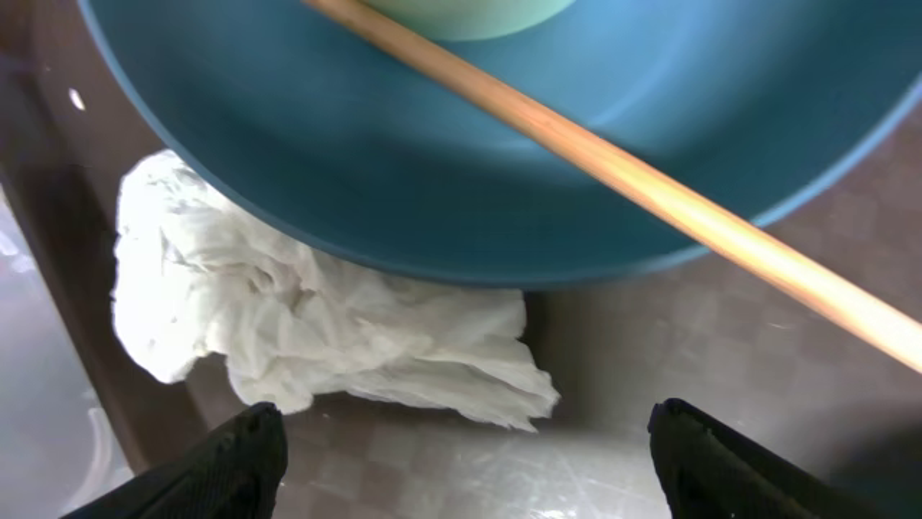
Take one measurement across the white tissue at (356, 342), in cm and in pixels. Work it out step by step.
Actual size ~ 12.3 cm
Edges: (116, 246), (539, 416)
Apparent size = sqrt((539 - 116)**2 + (416 - 246)**2) = 456 px
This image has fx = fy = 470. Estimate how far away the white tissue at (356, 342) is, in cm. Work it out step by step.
Depth = focal length * actual size / apparent size = 470 * 12.3 / 456 = 12.7 cm
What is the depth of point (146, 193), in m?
0.123
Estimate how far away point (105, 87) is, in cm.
15.3
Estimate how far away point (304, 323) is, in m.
0.119
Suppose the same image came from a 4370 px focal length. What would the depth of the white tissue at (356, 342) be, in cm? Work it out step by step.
Depth = focal length * actual size / apparent size = 4370 * 12.3 / 456 = 117.9 cm
